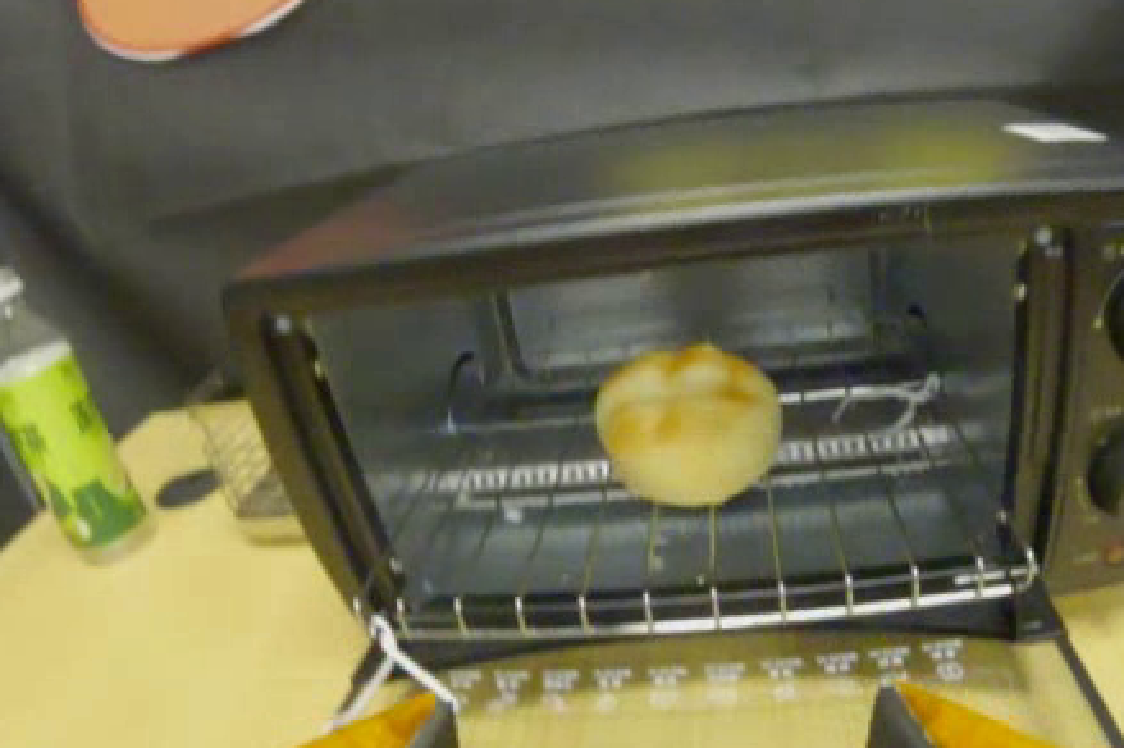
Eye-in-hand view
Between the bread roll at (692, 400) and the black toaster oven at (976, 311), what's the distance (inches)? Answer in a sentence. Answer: In the real scene, the bread roll at (692, 400) and the black toaster oven at (976, 311) are separated by 4.4 in, point to point.
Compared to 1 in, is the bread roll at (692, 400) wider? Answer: Yes.
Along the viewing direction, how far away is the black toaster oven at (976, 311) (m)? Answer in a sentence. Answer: Measured from the camera, the black toaster oven at (976, 311) is 0.291 m away.
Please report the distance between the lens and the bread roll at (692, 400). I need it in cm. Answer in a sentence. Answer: The bread roll at (692, 400) lies at roughly 29.2 cm from the camera.
